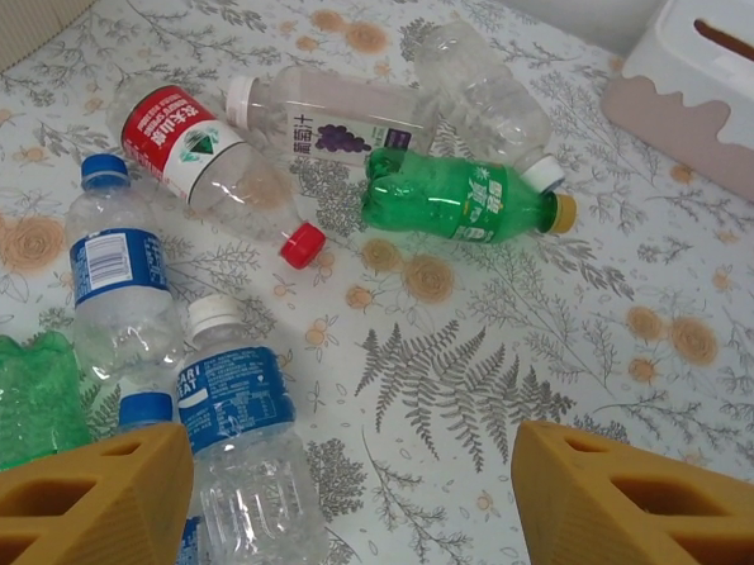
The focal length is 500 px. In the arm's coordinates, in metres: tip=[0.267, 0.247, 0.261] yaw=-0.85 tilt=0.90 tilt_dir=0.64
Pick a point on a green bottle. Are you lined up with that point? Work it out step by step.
Green bottle: pixel (463, 199)
Going straight down, the gripper lands at: (314, 482)
Error right in the image ≈ 0.098 m
Error up in the image ≈ 0.181 m
Image right, in the arm's axes = (cos(yaw), sin(yaw)) = (cos(-0.85), sin(-0.85)) = (0.660, -0.751)
Image up, in the arm's axes = (-sin(yaw), cos(yaw)) = (0.751, 0.660)
Move = error right × image right + error up × image up = 0.098 × (0.660, -0.751) + 0.181 × (0.751, 0.660) = (0.201, 0.046) m
New position = tip + move = (0.267, 0.247) + (0.201, 0.046) = (0.468, 0.293) m
Distance to move = √(0.201² + 0.046²) = 0.206 m
Lined up (within 0.02 m)? 0.206 ≥ 0.02, so no
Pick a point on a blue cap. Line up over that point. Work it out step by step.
Blue cap: pixel (102, 170)
Going straight down, the gripper lands at: (314, 482)
Error right in the image ≈ -0.150 m
Error up in the image ≈ 0.194 m
Image right, in the arm's axes = (cos(yaw), sin(yaw)) = (cos(-0.85), sin(-0.85)) = (0.660, -0.751)
Image up, in the arm's axes = (-sin(yaw), cos(yaw)) = (0.751, 0.660)
Move = error right × image right + error up × image up = -0.150 × (0.660, -0.751) + 0.194 × (0.751, 0.660) = (0.047, 0.241) m
New position = tip + move = (0.267, 0.247) + (0.047, 0.241) = (0.314, 0.488) m
Distance to move = √(0.047² + 0.241²) = 0.246 m
Lined up already (within 0.02 m)? 0.246 ≥ 0.02, so no
